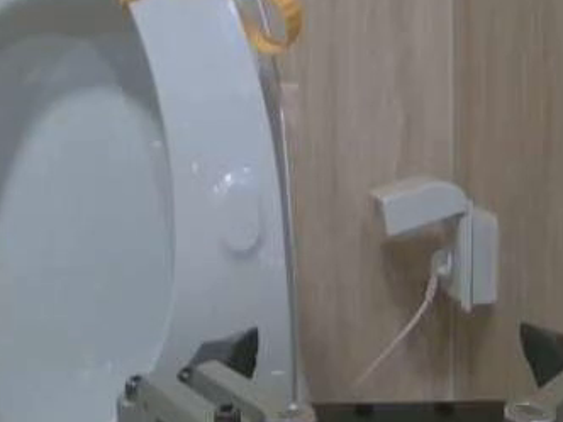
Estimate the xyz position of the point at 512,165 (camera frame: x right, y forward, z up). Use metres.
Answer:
(0.303, 0.678, 0.044)

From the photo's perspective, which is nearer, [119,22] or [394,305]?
[119,22]

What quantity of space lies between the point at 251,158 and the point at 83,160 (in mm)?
176

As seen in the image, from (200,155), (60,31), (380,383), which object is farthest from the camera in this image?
(380,383)

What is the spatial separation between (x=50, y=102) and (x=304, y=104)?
0.358 m

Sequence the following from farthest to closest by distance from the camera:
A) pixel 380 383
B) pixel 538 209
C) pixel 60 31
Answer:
pixel 380 383
pixel 538 209
pixel 60 31

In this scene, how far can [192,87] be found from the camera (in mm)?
425

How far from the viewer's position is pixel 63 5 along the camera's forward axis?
1.649ft

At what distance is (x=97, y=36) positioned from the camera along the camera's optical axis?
1.681 feet

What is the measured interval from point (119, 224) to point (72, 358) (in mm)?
90

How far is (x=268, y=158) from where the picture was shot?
41.2 cm

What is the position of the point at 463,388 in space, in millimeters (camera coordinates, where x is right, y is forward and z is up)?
(268, 776, -195)

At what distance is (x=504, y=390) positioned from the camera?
0.693m

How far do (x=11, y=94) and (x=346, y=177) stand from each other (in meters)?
0.426

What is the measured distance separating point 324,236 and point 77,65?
0.380 meters

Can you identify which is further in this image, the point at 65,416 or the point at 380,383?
the point at 380,383

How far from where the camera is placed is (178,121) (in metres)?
0.422

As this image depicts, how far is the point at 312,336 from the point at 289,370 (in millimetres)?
393

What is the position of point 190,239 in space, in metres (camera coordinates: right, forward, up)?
(-0.061, 0.408, -0.015)

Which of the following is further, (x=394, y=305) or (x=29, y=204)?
(x=394, y=305)

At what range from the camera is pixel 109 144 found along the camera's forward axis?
0.510m

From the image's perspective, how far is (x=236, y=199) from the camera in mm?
406

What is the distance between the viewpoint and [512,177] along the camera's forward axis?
67.8cm
